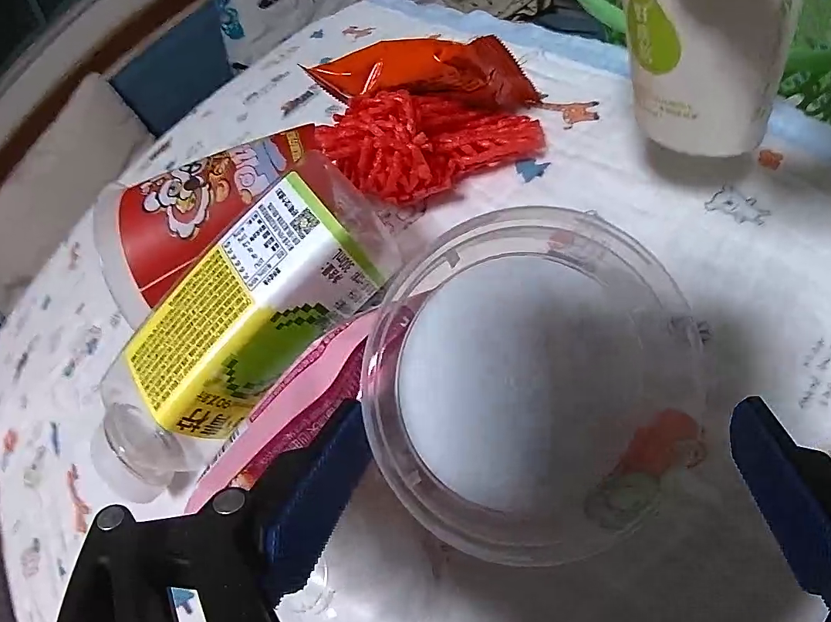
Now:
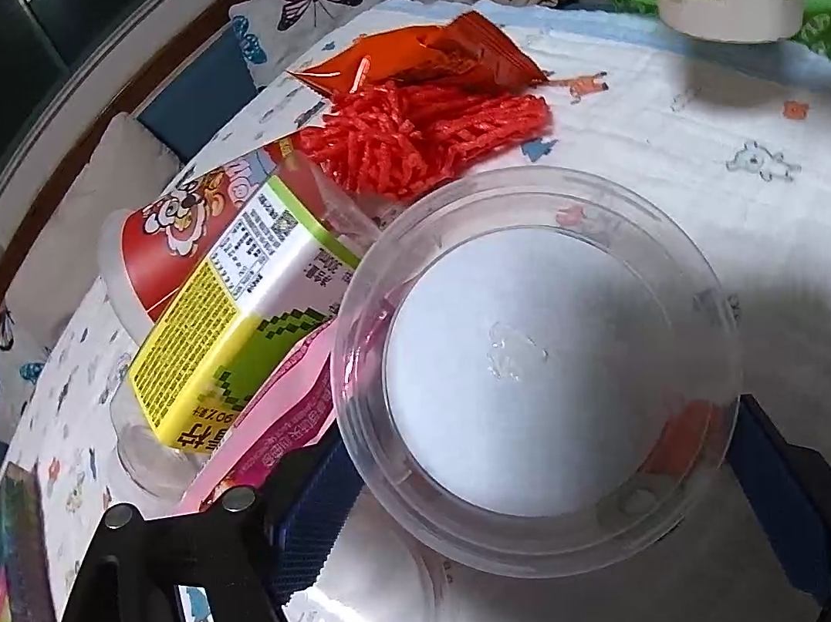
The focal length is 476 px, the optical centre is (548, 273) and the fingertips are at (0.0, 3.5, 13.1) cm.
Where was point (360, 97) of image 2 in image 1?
[376, 104]
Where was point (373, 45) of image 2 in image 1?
[388, 51]
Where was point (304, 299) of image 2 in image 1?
[316, 295]
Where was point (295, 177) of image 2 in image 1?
[312, 175]
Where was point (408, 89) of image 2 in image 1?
[419, 100]
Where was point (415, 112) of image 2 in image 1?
[425, 124]
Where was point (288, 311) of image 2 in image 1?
[300, 304]
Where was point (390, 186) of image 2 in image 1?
[394, 191]
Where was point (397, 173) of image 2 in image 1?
[404, 181]
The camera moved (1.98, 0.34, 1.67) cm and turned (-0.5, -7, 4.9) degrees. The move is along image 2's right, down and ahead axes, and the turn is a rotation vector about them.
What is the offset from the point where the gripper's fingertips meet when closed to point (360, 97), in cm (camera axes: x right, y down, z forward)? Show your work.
Same point in image 1: (376, 104)
Lens distortion: significant, but it mostly cancels in the depth
With the camera's turn undone = (376, 104) rotated by (0.5, 7, -4.9) degrees = (426, 118)
Parallax in x = 426 - 360 = 66 px
Pixels from centre = 426 - 548 = -122 px
Depth = (focal length · move right - pixels from centre · move ahead) / parallax = (476 · 1.98 - (-122) · 1.67) / 66 = (942.48 - (-203.74)) / 66 = 1146.22 / 66 = 17.4 cm
Right of the camera ≈ -7.6 cm
Down from the camera ≈ -7.2 cm
From the fingertips = (right, down, depth) - fingertips = (-7.6, -7.2, 17.4) - (0.0, 3.5, 13.1) = (-7.6, -10.7, 4.3) cm
Between the fingers? no
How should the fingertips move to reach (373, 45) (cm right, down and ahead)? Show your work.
Same point in image 1: (388, 51)
Lens distortion: significant, but it mostly cancels in the depth
With the camera's turn undone = (388, 51) rotated by (0.5, 7, -4.9) degrees = (432, 65)
Parallax in x = 432 - 373 = 59 px
Pixels from centre = 432 - 548 = -116 px
Depth = (focal length · move right - pixels from centre · move ahead) / parallax = (476 · 1.98 - (-116) · 1.67) / 59 = (942.48 - (-193.72)) / 59 = 1136.2 / 59 = 19.3 cm
Right of the camera ≈ -8.1 cm
Down from the camera ≈ -10.7 cm
From the fingertips = (right, down, depth) - fingertips = (-8.1, -10.7, 19.3) - (0.0, 3.5, 13.1) = (-8.1, -14.2, 6.2) cm
Between the fingers? no
